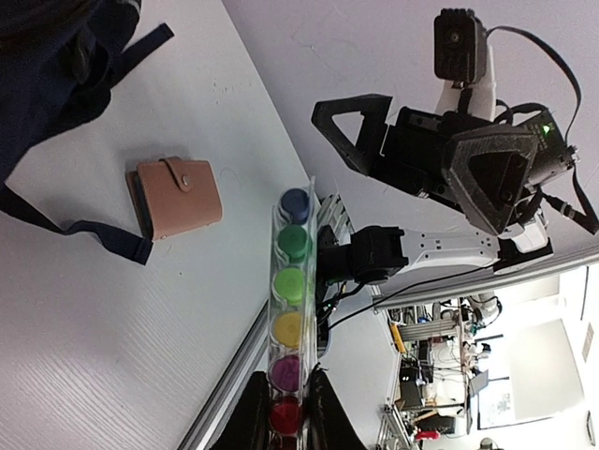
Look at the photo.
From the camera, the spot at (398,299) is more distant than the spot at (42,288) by 56.0 centimetres.
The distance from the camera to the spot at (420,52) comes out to 48.6 centimetres.
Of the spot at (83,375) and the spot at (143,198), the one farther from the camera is the spot at (143,198).
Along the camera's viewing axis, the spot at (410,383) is 236.7 centimetres out.
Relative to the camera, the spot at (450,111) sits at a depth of 19.5 centimetres.
